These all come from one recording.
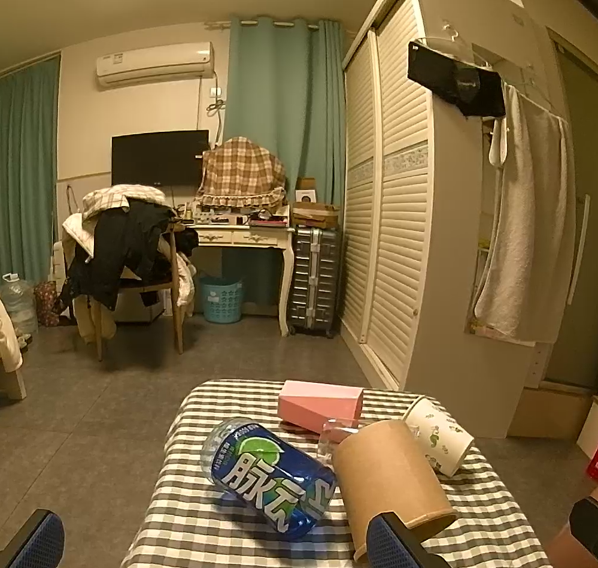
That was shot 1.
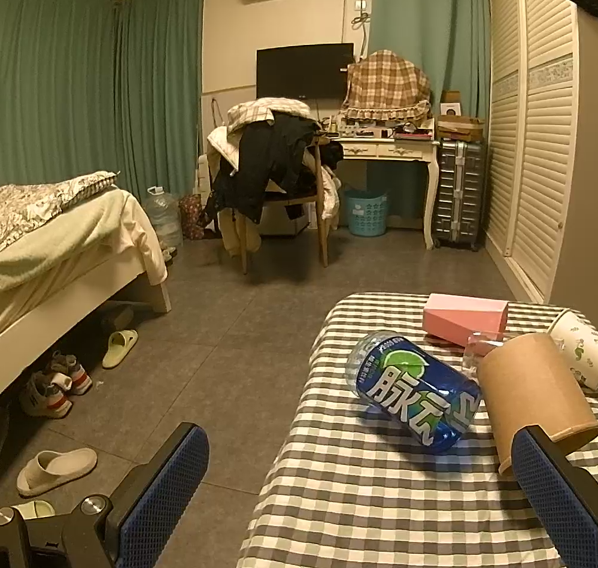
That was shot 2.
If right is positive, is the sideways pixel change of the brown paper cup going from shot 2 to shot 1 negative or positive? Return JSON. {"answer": "negative"}
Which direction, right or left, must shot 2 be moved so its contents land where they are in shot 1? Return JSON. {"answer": "left"}
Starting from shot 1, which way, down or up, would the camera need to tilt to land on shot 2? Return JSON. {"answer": "down"}
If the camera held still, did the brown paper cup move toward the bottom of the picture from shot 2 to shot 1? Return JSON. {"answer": "yes"}
